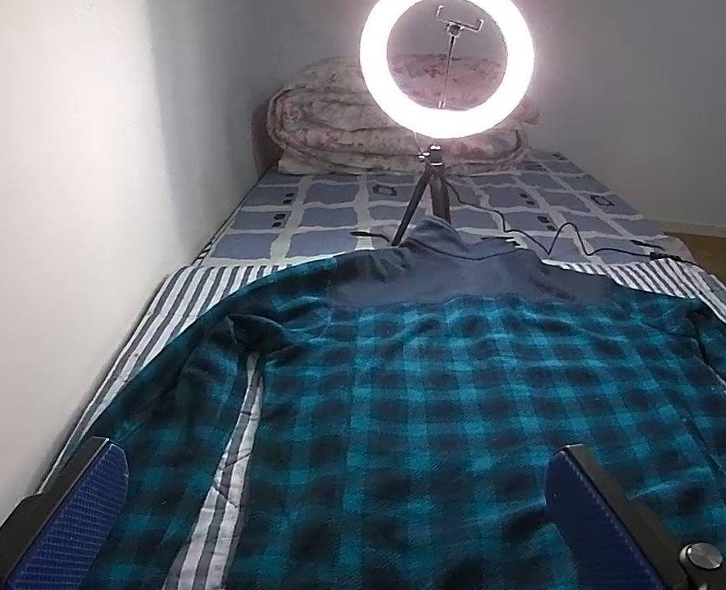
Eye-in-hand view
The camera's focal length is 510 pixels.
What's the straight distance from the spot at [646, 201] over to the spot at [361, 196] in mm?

1480 mm

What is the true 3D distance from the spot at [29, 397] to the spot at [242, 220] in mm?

739 mm

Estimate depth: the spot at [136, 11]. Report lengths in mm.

571 mm

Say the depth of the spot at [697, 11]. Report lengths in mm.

1521 mm

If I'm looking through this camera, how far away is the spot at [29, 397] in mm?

424 mm

